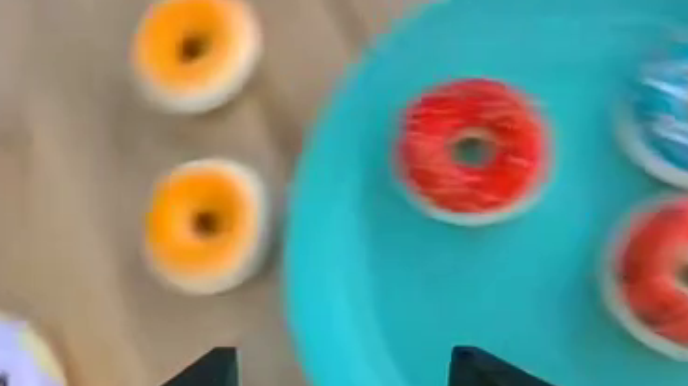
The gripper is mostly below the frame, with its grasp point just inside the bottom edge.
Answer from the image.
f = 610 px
1. Aligning with the red mini donut at pixel (474,161). Lateral correction? Vertical correction in meters? Round it.
You'd go 0.05 m right and 0.02 m up.
2. What planar move lines the claw up with the mini orange donut at pixel (196,45), no forward motion in meters? Round it.
Roughly 0.05 m left and 0.06 m up.
3. left or right of the gripper, the teal plate at pixel (411,286)?
Right.
